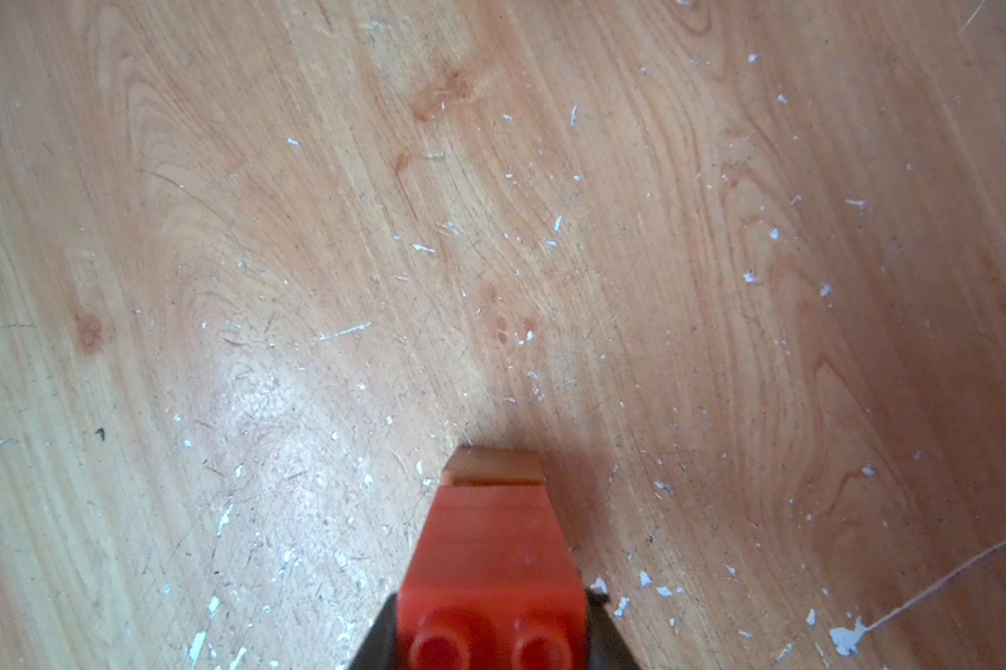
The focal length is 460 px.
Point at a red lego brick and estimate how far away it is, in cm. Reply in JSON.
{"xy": [493, 601], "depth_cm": 7.3}
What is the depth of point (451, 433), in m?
0.190
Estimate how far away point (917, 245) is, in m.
0.176
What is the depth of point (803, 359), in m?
0.178
